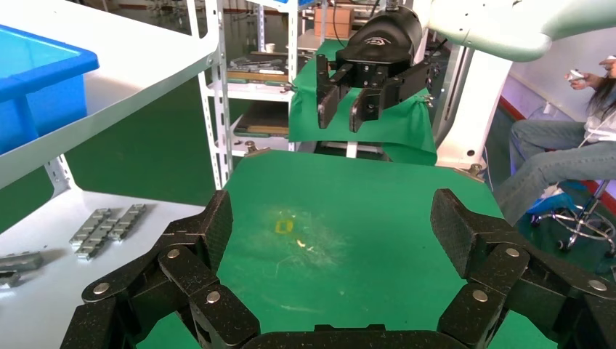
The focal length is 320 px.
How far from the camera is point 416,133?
4.233 feet

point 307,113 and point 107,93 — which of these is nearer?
point 107,93

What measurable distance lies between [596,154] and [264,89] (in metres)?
1.522

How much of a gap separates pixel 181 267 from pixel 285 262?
1.403ft

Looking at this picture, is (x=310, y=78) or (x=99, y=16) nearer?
(x=99, y=16)

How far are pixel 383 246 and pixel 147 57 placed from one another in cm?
51.2

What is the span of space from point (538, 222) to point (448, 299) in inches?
73.33

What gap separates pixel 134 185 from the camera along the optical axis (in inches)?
79.20

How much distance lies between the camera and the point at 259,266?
0.505 metres

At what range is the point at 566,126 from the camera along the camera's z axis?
174.2 centimetres

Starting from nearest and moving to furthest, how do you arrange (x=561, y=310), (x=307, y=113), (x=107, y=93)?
(x=561, y=310), (x=107, y=93), (x=307, y=113)

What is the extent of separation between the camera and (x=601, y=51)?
2.242 meters

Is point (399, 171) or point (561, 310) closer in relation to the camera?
point (561, 310)

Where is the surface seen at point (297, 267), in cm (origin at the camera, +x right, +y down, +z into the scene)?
(-1.8, 14.4, 50.8)

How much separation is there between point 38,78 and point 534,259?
1.167 ft

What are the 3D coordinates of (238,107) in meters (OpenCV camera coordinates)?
(-0.639, -0.648, 2.880)

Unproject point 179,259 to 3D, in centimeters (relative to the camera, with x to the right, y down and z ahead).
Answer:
(-4.3, 2.7, 10.4)

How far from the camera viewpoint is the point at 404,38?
0.350 meters

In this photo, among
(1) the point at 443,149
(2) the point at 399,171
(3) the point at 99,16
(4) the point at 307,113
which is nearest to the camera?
(3) the point at 99,16

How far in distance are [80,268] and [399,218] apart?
0.638 metres

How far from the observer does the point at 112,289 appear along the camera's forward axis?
92 mm

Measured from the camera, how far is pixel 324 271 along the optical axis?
0.506 metres

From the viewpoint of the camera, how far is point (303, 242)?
55.5cm
